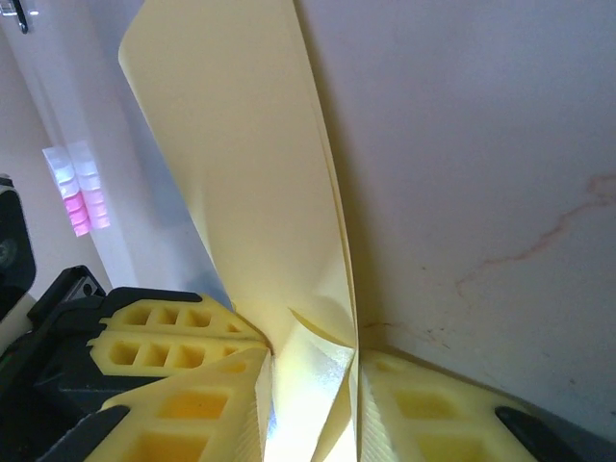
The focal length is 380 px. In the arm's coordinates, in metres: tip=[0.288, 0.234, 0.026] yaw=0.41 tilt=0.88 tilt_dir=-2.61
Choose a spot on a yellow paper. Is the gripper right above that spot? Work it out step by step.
Yellow paper: pixel (218, 74)
Going straight down, the gripper lands at: (342, 344)
Gap right in the image ~ -0.051 m
Gap up in the image ~ 0.060 m
Image right, in the arm's axes = (cos(yaw), sin(yaw)) = (cos(0.41), sin(0.41)) = (0.917, 0.399)
Image up, in the arm's axes = (-sin(yaw), cos(yaw)) = (-0.399, 0.917)
Move = gap right * image right + gap up * image up = -0.051 * (0.917, 0.399) + 0.060 * (-0.399, 0.917) = (-0.071, 0.035) m
New position = tip + move = (0.288, 0.234) + (-0.071, 0.035) = (0.217, 0.269) m
Distance to move = sqrt((-0.071)**2 + 0.035**2) = 0.079 m
Lined up (within 0.02 m)? 0.079 >= 0.02, so no
